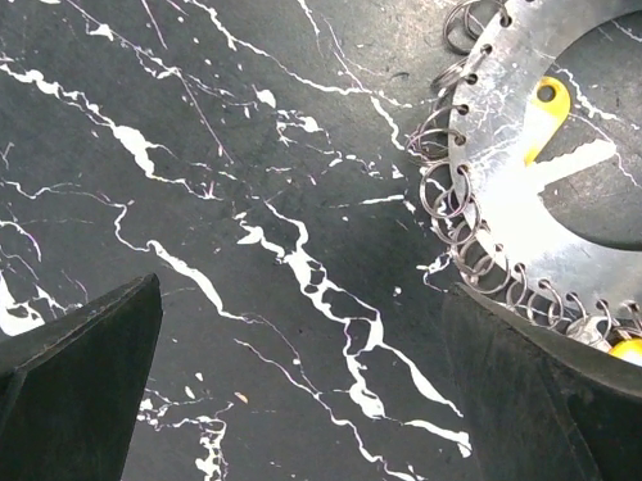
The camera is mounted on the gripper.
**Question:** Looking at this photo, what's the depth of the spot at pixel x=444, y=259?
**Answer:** 21.6 centimeters.

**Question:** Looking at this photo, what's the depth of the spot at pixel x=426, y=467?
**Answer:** 24.4 centimeters.

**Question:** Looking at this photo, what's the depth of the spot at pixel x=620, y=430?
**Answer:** 6.7 centimeters.

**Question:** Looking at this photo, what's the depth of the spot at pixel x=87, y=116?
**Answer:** 23.3 centimeters.

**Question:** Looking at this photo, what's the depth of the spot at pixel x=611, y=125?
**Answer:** 19.1 centimeters.

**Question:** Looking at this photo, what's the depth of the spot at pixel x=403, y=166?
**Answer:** 21.0 centimeters.

